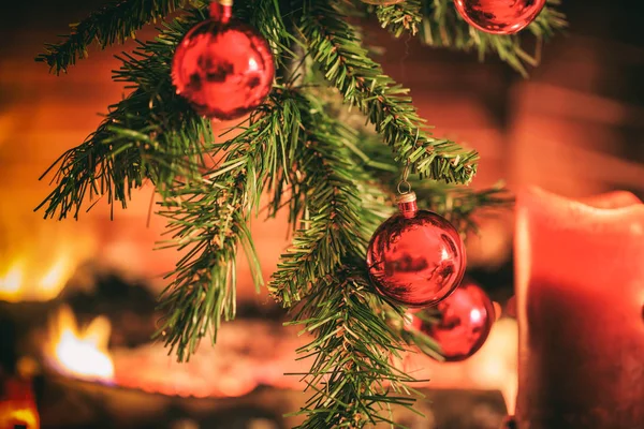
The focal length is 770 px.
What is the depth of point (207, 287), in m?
0.37
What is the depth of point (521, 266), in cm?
48.1
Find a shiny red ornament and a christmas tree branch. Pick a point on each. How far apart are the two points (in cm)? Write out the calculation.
Shiny red ornament: at (415, 256), depth ≈ 39.2 cm
Christmas tree branch: at (224, 222), depth ≈ 39.2 cm
Difference in the image plane ≈ 9.9 cm
Depth difference = 39.2 − 39.2 = 0.0 cm
Straight-line distance = √(difference in the image plane² + depth difference²) = √(9.9² + 0.0²) = 9.9 cm
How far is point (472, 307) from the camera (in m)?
0.48
